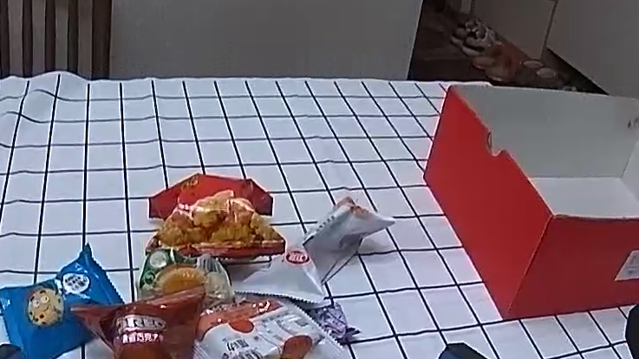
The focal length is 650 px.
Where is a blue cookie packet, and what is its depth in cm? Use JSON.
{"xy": [41, 323], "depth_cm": 42.1}
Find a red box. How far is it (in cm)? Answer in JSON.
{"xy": [599, 199], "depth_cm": 64.6}
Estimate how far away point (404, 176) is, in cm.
65.3
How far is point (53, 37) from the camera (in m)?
1.293
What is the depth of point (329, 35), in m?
1.532
